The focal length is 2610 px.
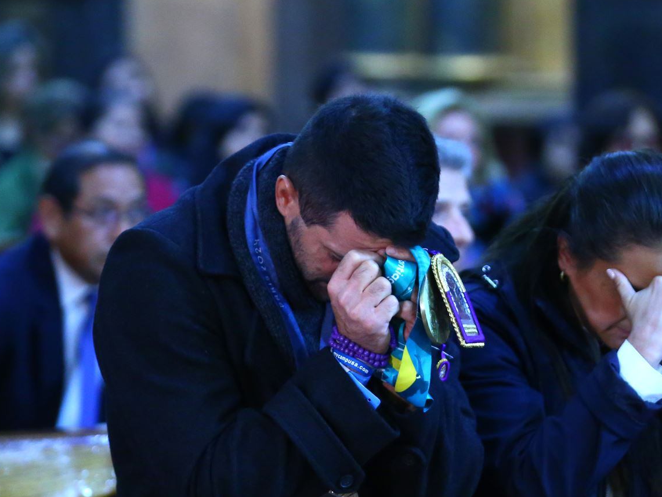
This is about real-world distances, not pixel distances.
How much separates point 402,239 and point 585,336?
40.0 inches

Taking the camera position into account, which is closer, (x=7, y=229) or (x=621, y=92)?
(x=7, y=229)

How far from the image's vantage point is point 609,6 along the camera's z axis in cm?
1417

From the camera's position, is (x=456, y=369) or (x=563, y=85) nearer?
(x=456, y=369)

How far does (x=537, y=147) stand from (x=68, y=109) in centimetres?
837

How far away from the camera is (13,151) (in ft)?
41.4

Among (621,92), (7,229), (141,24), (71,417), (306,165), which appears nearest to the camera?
(306,165)

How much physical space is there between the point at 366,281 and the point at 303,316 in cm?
34

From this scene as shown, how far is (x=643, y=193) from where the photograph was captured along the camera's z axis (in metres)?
4.60

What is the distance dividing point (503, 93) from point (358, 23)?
128 cm

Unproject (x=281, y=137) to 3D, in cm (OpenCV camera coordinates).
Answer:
(-9, -19, 455)

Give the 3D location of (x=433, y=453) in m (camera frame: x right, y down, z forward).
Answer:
(0.16, 0.33, 4.16)

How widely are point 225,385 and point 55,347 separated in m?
2.78

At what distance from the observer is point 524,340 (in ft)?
15.9

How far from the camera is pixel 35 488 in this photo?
550 cm

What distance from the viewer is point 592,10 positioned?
14245 millimetres

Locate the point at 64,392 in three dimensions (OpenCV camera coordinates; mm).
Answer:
(-703, 380, 6891)

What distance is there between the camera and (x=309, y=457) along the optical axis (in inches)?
155

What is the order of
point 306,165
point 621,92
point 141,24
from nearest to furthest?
point 306,165 → point 621,92 → point 141,24

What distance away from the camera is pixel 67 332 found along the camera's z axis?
6986 mm

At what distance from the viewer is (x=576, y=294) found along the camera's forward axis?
4826mm

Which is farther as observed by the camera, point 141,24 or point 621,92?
point 141,24

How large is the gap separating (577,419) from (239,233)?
26.8 inches
